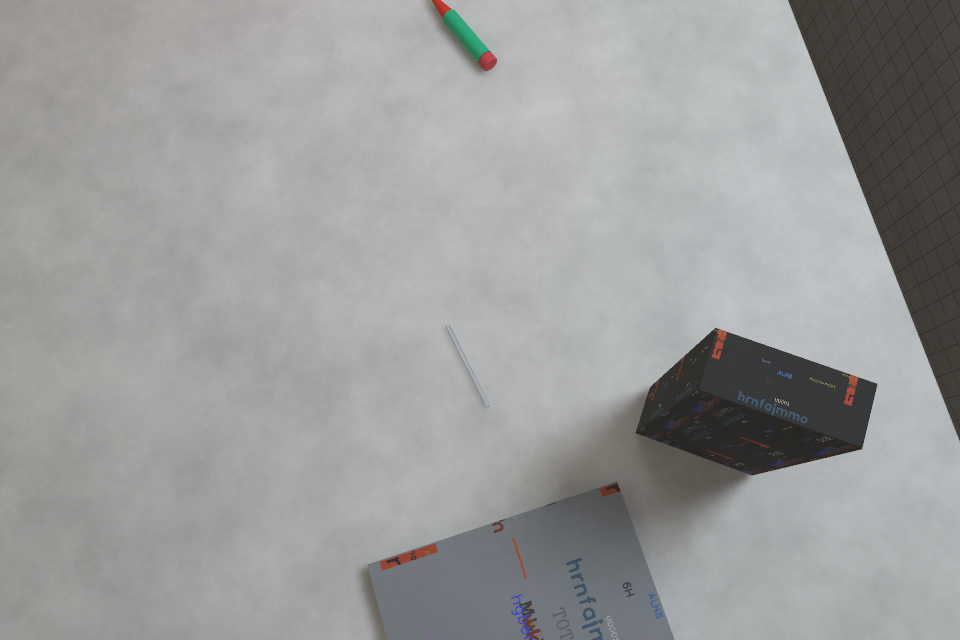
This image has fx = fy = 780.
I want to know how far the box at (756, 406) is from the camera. around 441 mm
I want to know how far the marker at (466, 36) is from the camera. around 704 mm
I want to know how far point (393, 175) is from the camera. around 683 mm
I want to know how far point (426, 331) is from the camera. around 645 mm
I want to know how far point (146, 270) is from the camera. around 659 mm
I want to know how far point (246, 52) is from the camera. around 717 mm
